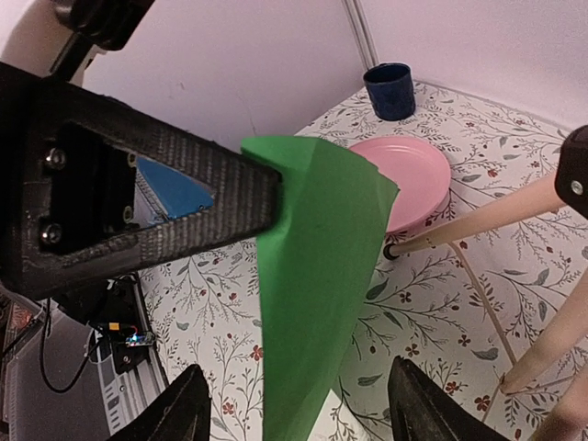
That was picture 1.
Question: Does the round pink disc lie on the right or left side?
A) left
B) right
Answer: B)

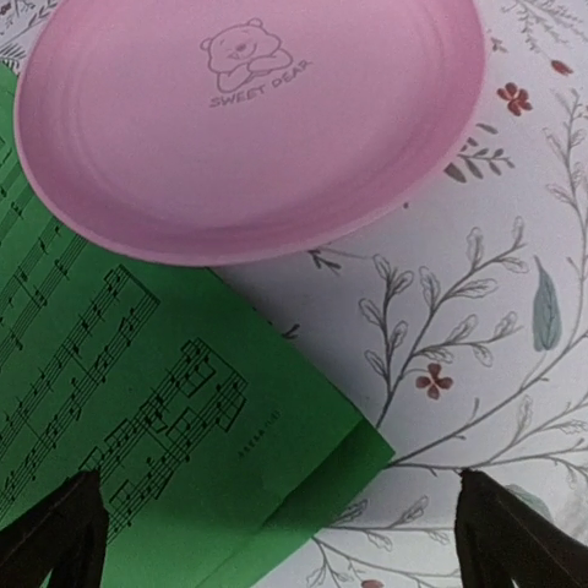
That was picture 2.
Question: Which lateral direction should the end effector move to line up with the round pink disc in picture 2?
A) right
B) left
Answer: B)

